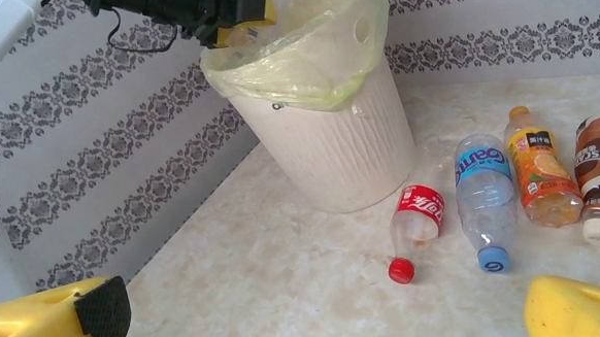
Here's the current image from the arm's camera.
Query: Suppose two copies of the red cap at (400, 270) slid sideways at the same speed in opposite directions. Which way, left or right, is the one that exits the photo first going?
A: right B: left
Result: A
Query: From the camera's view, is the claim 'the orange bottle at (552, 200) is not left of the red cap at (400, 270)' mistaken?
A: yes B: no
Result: B
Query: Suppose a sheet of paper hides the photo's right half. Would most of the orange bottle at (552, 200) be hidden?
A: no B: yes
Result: B
